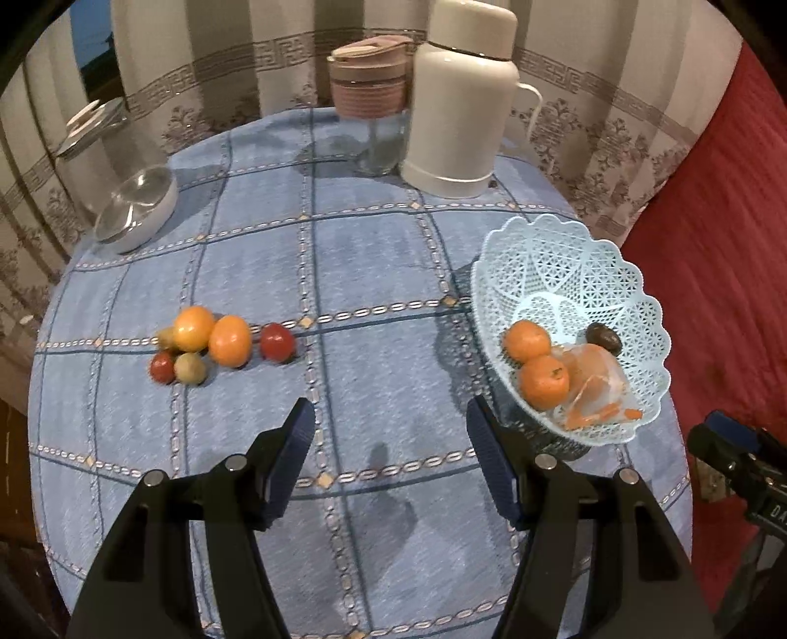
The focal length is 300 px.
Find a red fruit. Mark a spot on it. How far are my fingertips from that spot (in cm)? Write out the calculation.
Where the fingertips would meet: pixel (390, 403), depth ≈ 13.1 cm
Red fruit: pixel (277, 342), depth ≈ 21.7 cm
Forward = object depth − fingertip depth = 21.7 − 13.1 = 8.6 cm
Right of the fingertips ≈ -8.5 cm
Down from the fingertips ≈ -2.1 cm
Straight-line distance = √(forward² + right² + down²) = √(8.6² + (-8.5)² + (-2.1)²) = 12.3 cm
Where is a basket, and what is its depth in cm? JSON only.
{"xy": [634, 314], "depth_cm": 23.8}
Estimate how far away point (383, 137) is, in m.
0.332
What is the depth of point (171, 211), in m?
0.312
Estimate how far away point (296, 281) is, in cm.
26.5
